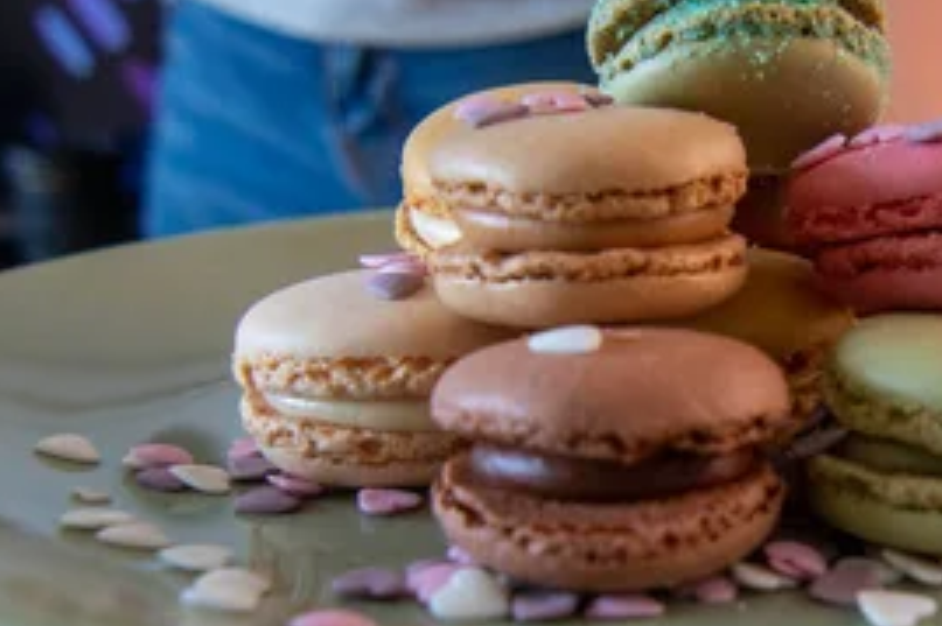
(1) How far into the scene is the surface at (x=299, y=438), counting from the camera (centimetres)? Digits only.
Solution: 32.6
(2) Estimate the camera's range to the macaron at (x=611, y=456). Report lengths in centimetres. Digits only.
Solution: 29.3
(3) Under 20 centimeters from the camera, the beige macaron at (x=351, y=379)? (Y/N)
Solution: N
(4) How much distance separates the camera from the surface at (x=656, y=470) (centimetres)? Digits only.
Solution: 29.5
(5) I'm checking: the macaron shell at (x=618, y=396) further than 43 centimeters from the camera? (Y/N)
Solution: N
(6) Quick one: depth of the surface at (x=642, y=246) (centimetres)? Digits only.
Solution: 31.5
